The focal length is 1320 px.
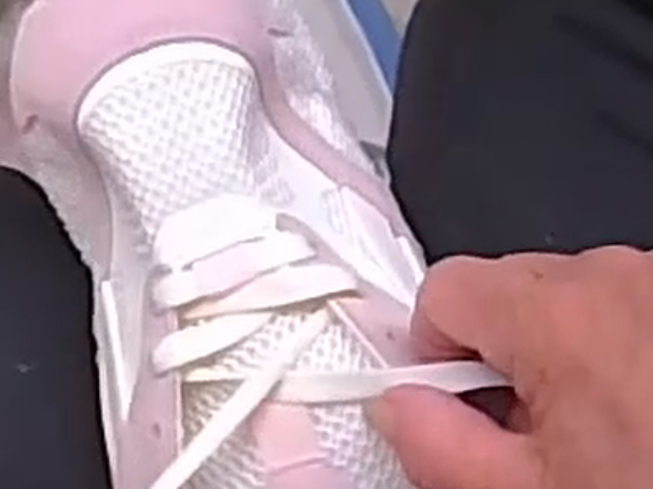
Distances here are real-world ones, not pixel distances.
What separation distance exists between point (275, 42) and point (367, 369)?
96 mm

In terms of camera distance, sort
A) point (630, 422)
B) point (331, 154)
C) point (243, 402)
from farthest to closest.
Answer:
point (331, 154) > point (243, 402) > point (630, 422)

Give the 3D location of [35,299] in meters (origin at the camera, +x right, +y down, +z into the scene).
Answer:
(-0.080, 0.016, 0.372)

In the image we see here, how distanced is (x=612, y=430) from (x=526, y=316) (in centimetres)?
3.1

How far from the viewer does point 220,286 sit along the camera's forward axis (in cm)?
34.1

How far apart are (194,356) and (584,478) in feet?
0.36

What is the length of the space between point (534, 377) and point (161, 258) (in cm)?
10.7

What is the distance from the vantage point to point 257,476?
1.121ft

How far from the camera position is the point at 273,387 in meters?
0.34

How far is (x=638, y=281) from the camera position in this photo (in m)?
0.29

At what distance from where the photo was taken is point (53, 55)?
345 mm

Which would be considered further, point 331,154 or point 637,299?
point 331,154

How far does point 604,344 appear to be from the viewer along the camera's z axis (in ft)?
0.91

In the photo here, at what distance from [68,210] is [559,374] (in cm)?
16.5

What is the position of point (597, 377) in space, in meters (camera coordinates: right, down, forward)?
(0.058, 0.029, 0.278)

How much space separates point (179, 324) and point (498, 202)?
9.8cm

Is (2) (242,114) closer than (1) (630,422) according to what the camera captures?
No

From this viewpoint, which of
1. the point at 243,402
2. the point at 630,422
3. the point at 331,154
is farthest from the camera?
the point at 331,154

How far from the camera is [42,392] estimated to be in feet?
1.21

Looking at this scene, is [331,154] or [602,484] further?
[331,154]

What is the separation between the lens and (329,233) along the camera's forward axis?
14.21 inches

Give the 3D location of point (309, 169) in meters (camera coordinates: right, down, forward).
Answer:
(-0.004, -0.021, 0.366)

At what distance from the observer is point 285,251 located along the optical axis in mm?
343
